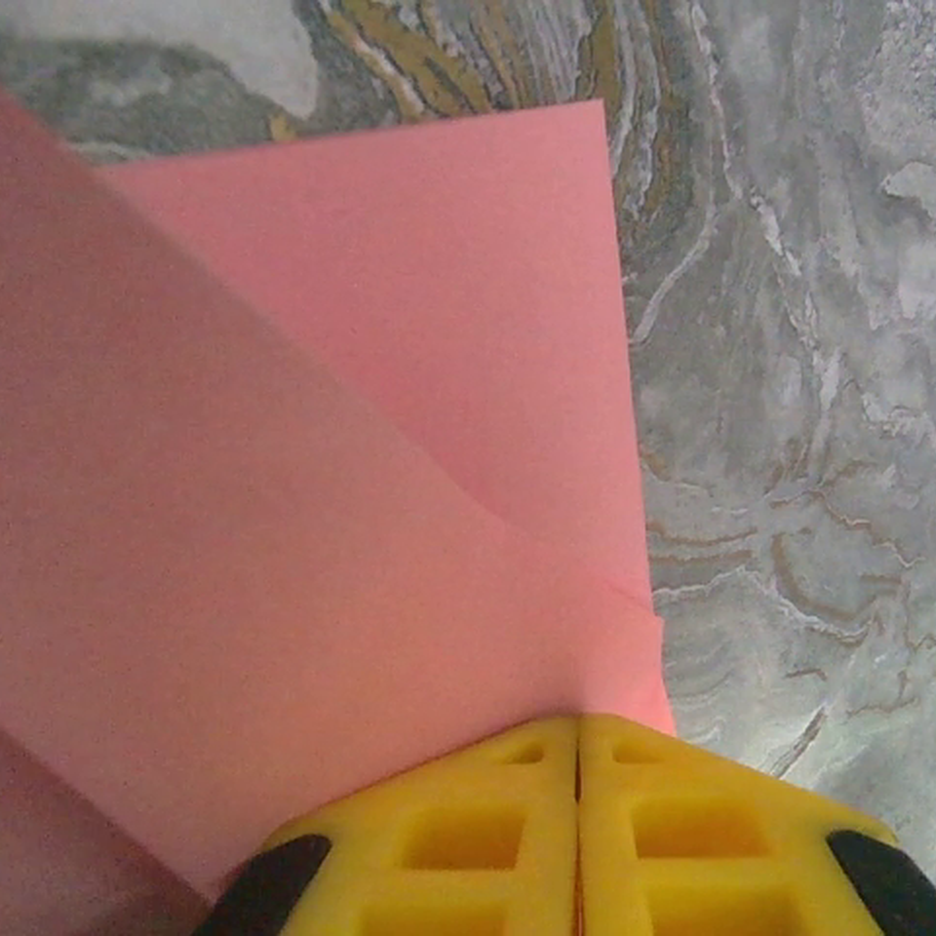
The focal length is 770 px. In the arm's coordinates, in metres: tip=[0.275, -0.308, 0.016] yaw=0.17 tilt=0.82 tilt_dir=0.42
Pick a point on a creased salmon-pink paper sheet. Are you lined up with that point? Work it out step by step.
Creased salmon-pink paper sheet: pixel (225, 603)
Going straight down, the gripper lands at: (563, 751)
Offset right in the image ≈ -0.038 m
Offset up in the image ≈ 0.033 m
Image right, in the arm's axes = (cos(yaw), sin(yaw)) = (cos(0.17), sin(0.17)) = (0.986, 0.169)
Image up, in the arm's axes = (-sin(yaw), cos(yaw)) = (-0.169, 0.986)
Move = offset right × image right + offset up × image up = -0.038 × (0.986, 0.169) + 0.033 × (-0.169, 0.986) = (-0.043, 0.026) m
New position = tip + move = (0.275, -0.308) + (-0.043, 0.026) = (0.232, -0.282) m
Length of the move = √((-0.043)² + 0.026²) = 0.050 m
Lined up (within 0.02 m)? 0.050 ≥ 0.02, so no
